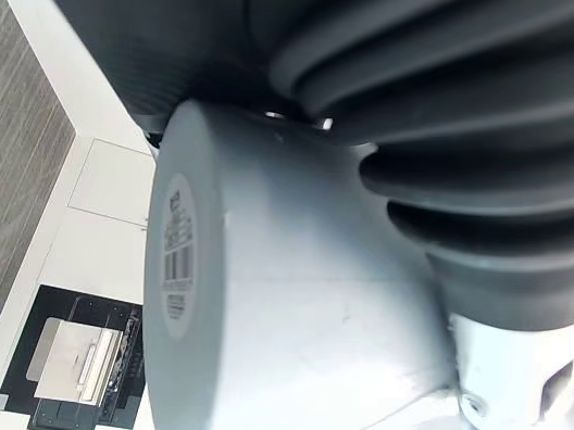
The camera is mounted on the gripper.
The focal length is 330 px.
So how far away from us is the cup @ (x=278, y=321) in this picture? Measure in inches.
2.4 in
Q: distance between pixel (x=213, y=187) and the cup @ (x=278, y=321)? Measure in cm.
3.0 cm
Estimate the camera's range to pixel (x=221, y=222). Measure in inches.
2.5 in
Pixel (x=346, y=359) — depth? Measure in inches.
2.5 in
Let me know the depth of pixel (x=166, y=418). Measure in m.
0.079 m
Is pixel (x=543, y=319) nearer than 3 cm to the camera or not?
no
